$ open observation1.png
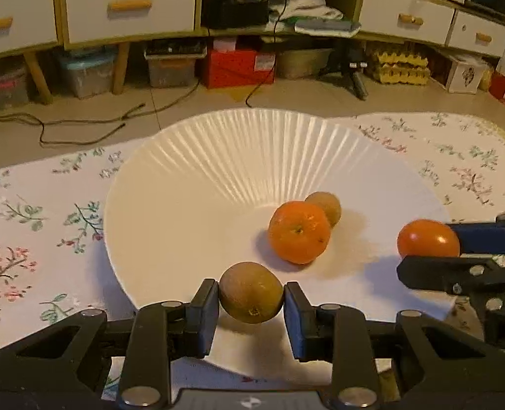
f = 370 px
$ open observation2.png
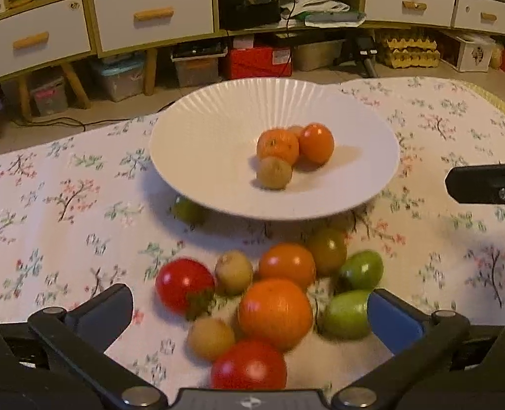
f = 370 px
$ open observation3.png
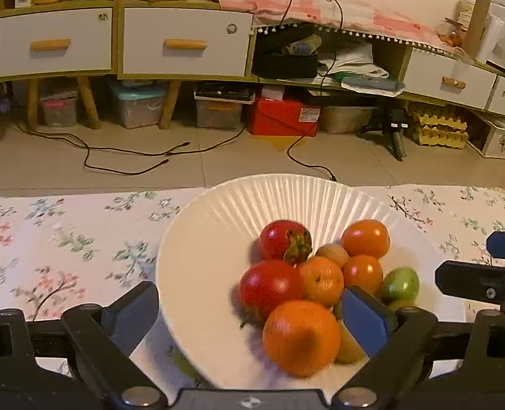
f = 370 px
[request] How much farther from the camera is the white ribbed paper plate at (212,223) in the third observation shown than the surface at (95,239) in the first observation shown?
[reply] 3.9 centimeters.
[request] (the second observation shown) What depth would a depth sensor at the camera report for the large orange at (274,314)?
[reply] 19.0 centimeters.
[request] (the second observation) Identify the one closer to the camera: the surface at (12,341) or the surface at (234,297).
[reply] The surface at (12,341).
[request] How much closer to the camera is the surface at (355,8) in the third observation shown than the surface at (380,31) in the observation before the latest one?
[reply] 23.7 centimeters.
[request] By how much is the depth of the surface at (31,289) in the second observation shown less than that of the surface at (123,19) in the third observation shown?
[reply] 61.8 centimeters.
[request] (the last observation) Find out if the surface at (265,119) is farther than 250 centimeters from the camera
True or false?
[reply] False.
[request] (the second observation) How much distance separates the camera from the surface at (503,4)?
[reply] 120.1 centimeters.
